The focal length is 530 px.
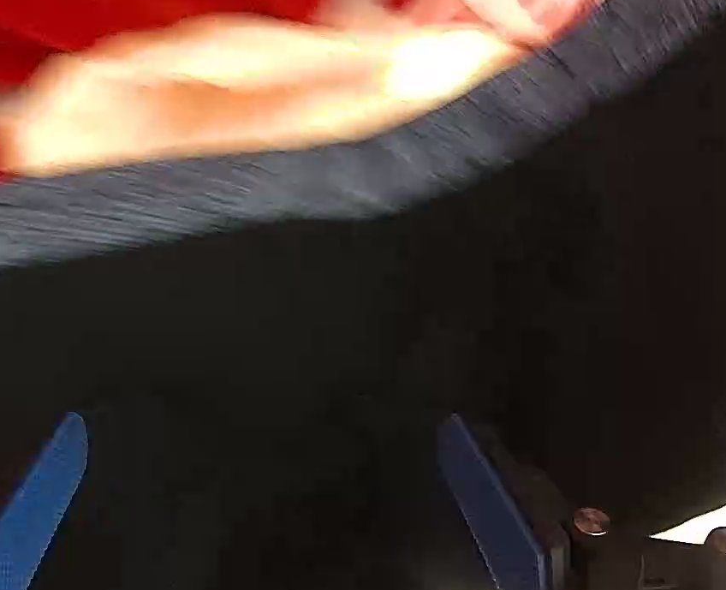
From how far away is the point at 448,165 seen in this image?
10.44 inches

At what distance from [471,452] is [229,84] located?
158 millimetres

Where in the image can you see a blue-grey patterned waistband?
(175,217)

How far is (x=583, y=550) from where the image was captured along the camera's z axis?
76 mm

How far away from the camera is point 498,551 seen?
0.292ft

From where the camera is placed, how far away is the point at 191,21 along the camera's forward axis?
0.159m

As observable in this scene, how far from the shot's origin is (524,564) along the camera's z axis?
80mm

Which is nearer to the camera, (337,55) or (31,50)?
(31,50)

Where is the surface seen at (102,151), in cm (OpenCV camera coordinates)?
(-9.4, -5.3, 16.9)

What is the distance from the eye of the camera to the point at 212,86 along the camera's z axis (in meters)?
0.183

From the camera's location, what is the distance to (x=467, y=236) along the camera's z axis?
10.18 inches

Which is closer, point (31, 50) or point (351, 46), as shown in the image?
point (31, 50)

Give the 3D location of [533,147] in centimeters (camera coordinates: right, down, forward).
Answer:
(10.3, -8.4, 29.1)

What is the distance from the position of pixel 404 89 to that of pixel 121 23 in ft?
0.425

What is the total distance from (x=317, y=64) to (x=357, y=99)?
2.8cm

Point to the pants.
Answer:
(346, 328)

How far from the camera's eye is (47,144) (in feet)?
0.530
